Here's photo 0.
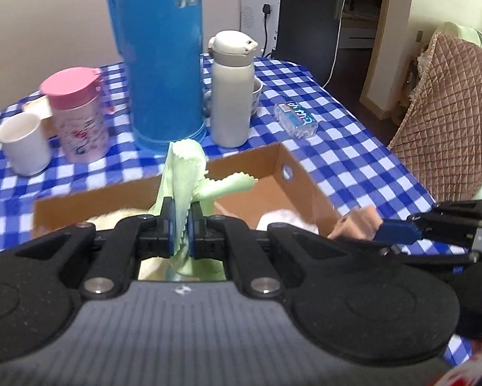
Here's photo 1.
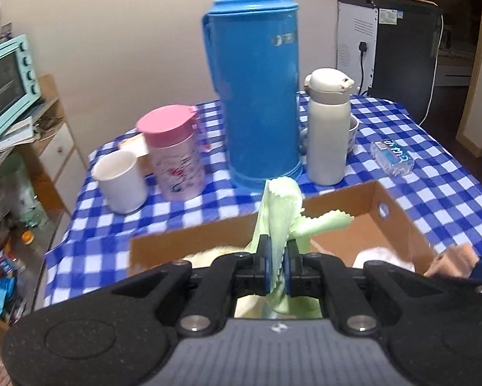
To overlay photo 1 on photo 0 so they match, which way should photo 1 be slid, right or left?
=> left
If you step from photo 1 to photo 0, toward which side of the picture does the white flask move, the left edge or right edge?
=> left edge
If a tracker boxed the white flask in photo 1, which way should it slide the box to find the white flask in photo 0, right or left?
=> left
